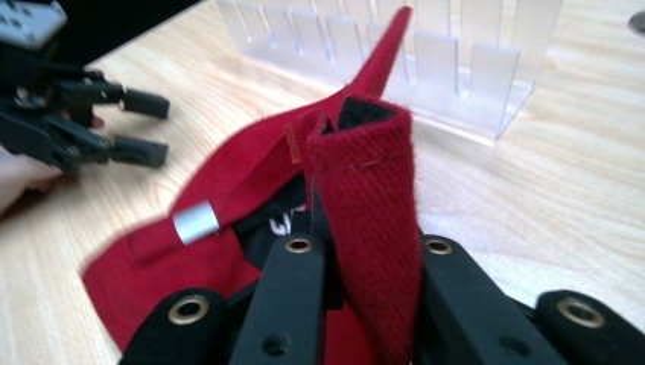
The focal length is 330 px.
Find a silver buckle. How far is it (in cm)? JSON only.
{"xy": [196, 222], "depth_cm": 22.4}
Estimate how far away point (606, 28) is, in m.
0.28
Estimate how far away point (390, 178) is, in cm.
6.1
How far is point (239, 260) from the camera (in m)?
0.21
